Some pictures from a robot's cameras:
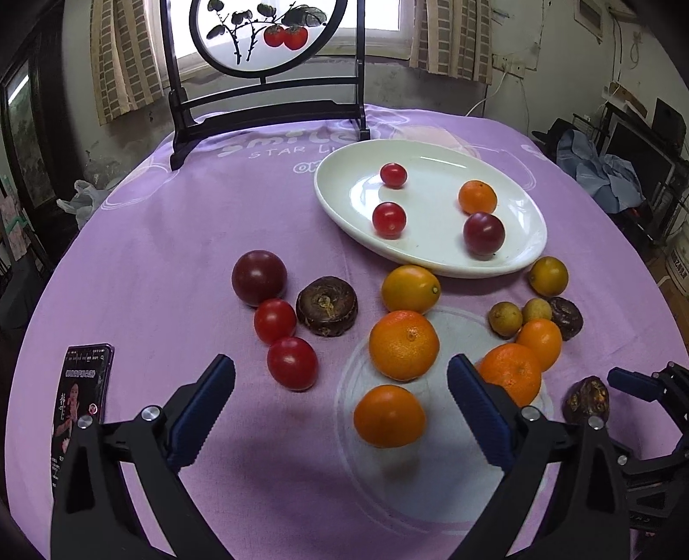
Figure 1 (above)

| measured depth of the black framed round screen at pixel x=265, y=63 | 13.0 inches |
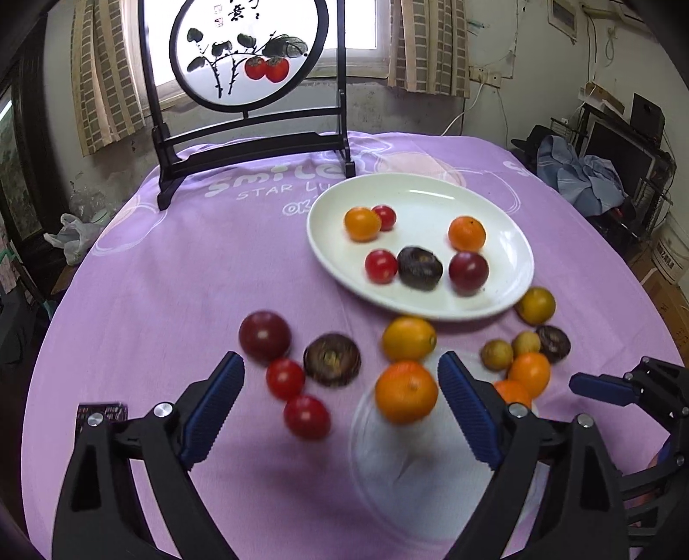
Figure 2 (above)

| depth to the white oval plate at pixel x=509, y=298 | 8.0 inches |
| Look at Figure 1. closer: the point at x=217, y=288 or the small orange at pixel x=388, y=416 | the small orange at pixel x=388, y=416 |
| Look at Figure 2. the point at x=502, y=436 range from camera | 2.3 inches |
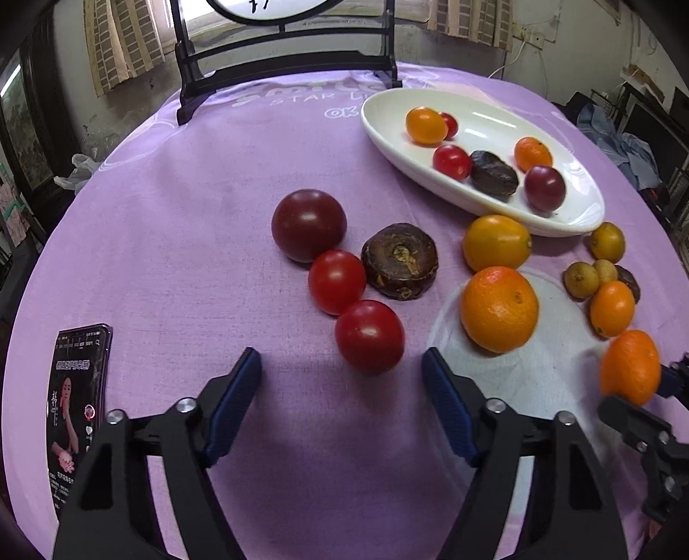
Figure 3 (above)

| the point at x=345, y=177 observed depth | 7.8 inches |
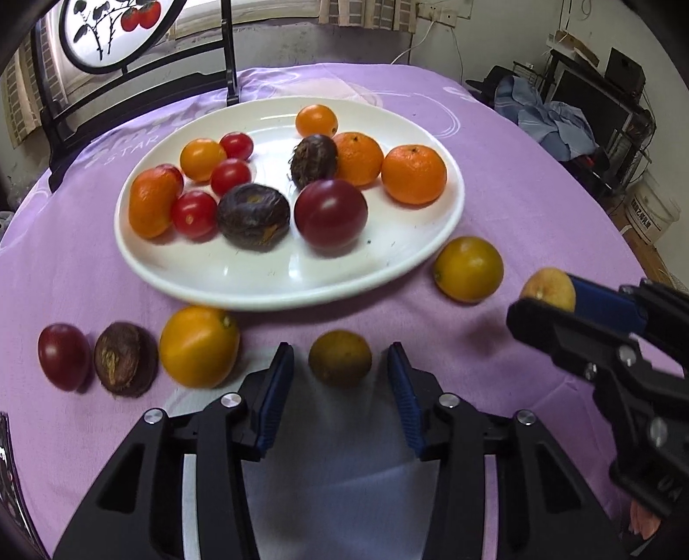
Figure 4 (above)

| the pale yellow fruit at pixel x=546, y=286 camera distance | 3.1 inches |
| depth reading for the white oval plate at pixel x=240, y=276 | 5.4 inches |
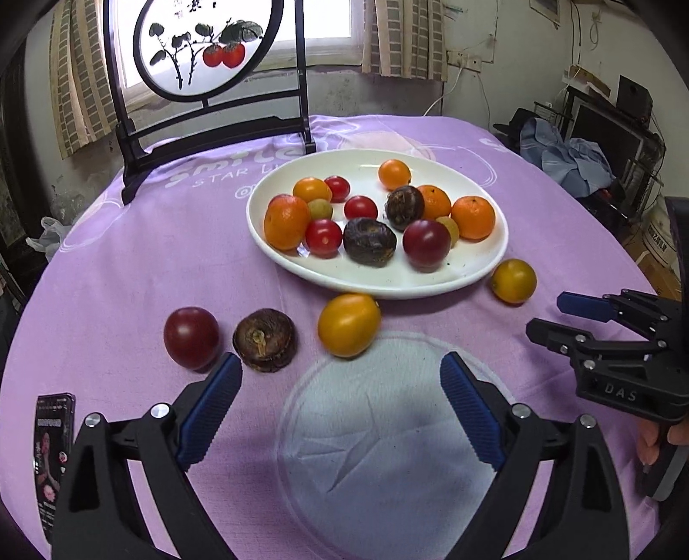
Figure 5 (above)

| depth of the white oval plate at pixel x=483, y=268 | 6.9 inches |
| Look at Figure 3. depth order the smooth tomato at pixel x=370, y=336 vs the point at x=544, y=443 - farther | the smooth tomato at pixel x=370, y=336 |
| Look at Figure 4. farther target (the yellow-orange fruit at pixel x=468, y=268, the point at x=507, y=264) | the point at x=507, y=264 |
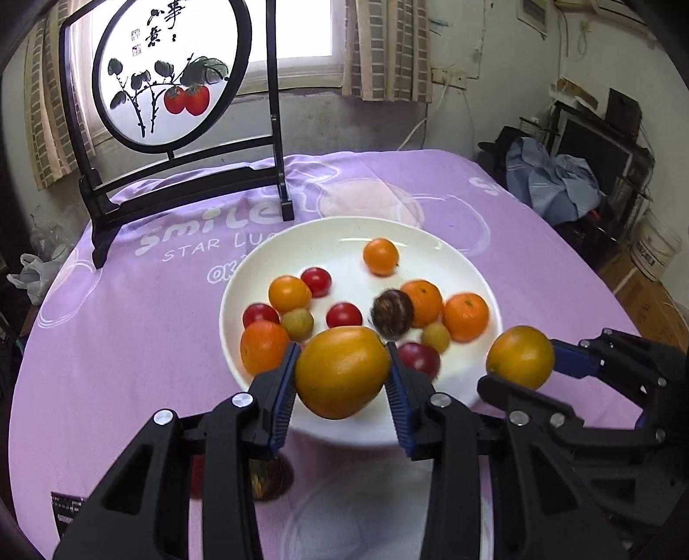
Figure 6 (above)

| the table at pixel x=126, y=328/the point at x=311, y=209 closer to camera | the table at pixel x=126, y=328 |
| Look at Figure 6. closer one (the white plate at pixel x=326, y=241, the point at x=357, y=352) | the point at x=357, y=352 |
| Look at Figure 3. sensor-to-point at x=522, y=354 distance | 4.7 inches |
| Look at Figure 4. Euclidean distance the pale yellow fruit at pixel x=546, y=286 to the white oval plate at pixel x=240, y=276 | 5.7 inches |
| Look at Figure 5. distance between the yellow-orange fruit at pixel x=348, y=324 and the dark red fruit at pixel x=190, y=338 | 3.9 inches |
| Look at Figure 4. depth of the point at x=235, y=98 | 11.0 inches |
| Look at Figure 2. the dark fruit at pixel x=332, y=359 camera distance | 7.3 inches |
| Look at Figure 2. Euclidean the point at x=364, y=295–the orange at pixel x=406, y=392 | 3.1 inches |
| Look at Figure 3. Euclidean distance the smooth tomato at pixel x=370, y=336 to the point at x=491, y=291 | 2.3 inches |
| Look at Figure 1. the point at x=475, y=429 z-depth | 3.1 inches |
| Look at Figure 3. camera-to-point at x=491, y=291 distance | 4.3 inches |
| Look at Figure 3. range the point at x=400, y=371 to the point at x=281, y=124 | 10.7 inches |
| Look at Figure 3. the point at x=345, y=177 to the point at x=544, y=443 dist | 8.1 inches |
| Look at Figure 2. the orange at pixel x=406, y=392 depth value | 6.1 inches |
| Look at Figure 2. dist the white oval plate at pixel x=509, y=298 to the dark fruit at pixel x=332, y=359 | 6.4 inches |
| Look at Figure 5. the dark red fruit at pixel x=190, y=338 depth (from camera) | 5.7 inches |
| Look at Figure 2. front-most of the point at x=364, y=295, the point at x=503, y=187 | the point at x=364, y=295 |
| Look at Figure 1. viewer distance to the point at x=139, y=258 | 8.9 inches |
